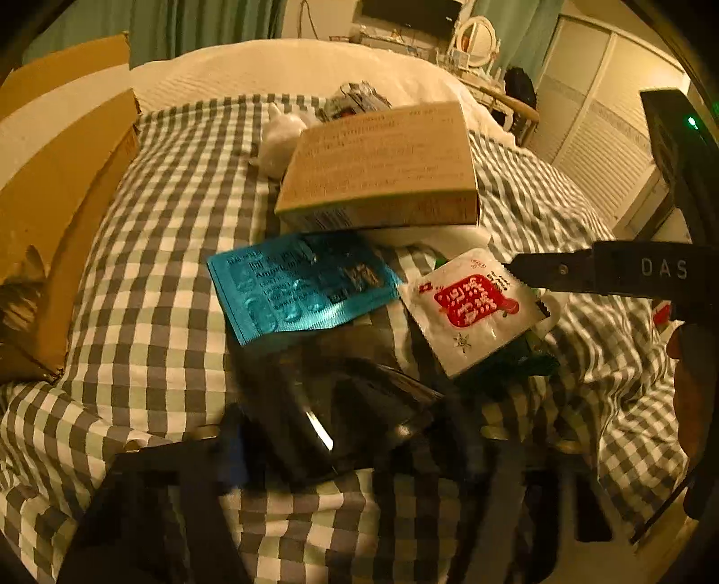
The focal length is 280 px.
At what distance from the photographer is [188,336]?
0.110m

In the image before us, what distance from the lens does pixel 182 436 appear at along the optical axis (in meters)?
0.087

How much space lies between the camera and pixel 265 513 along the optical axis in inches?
2.97

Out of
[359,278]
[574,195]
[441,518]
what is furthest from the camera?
[574,195]

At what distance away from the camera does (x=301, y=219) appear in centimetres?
13.8

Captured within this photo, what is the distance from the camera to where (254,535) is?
71 millimetres

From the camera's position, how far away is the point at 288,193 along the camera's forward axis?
134mm

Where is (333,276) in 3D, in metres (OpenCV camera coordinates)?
(-0.009, -0.016, 0.145)

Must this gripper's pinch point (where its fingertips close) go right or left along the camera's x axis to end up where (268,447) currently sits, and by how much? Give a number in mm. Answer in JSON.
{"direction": "left", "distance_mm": 27}

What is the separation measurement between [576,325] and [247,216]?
0.258 meters

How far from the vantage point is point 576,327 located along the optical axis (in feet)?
0.531

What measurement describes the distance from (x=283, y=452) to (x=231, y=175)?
0.642ft

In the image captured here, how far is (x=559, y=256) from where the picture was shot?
0.102 metres

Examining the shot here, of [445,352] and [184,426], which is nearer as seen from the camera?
[184,426]

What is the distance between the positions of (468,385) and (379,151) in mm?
121

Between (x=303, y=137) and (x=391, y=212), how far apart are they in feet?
0.271

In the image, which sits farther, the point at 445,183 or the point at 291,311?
the point at 291,311

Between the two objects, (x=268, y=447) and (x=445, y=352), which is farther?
(x=445, y=352)

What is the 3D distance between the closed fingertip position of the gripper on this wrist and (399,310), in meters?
0.043

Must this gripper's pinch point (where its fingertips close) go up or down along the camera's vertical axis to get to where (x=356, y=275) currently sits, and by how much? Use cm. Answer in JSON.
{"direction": "up", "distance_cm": 5.2}

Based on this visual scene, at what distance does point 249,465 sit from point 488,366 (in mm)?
109

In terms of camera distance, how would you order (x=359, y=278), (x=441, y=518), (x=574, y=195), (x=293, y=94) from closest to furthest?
1. (x=441, y=518)
2. (x=359, y=278)
3. (x=293, y=94)
4. (x=574, y=195)

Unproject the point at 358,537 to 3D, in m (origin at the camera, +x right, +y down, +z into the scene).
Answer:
(0.003, 0.085, 0.076)

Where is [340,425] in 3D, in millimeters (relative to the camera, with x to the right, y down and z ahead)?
(-3, 38, 84)

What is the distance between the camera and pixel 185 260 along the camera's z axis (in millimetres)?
129

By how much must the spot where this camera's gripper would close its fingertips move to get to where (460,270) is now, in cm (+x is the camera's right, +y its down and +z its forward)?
(5.9, -5.4, 0.7)

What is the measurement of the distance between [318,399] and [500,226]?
9.44 inches
